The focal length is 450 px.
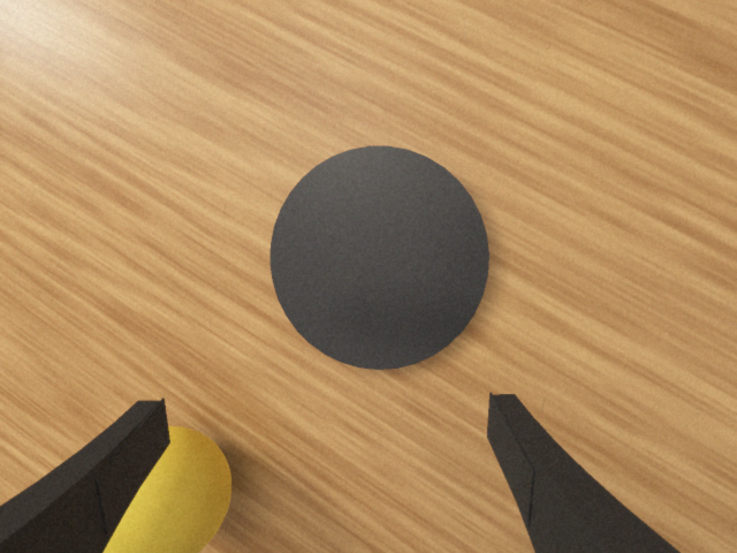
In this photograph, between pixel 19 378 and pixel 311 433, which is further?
pixel 19 378

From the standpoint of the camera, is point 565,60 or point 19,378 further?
point 19,378

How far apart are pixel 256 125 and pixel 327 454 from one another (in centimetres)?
15.6

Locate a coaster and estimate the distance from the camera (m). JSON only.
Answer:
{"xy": [379, 257], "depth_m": 0.195}

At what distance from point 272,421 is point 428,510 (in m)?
0.082

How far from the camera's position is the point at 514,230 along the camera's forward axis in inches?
7.32

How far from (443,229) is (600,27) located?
0.318ft

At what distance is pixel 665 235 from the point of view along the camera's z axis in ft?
0.571

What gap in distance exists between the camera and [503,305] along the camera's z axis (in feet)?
0.620

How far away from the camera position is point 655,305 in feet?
0.579

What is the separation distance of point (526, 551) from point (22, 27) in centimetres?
34.8

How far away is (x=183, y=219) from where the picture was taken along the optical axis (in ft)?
0.718

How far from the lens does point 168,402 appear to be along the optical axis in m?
0.227

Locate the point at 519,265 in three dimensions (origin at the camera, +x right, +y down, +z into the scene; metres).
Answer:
(0.062, -0.005, 0.186)

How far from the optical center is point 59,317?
23.9cm

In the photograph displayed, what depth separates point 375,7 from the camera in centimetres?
19.2

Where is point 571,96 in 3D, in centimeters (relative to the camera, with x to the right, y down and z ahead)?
(8.0, -7.1, 17.8)

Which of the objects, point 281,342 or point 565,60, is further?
point 281,342

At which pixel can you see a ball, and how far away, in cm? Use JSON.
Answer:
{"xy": [177, 499], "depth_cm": 17.6}
